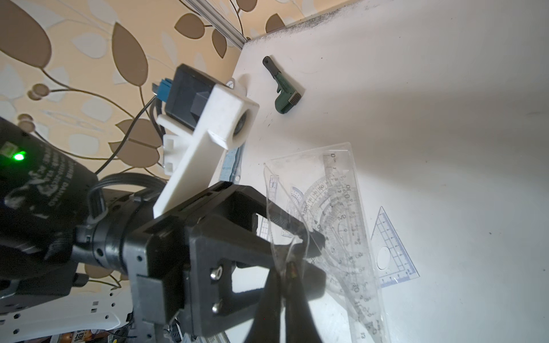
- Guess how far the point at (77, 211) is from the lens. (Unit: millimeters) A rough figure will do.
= 143
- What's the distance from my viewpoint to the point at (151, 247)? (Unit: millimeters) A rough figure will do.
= 109
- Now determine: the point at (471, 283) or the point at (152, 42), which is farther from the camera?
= point at (152, 42)
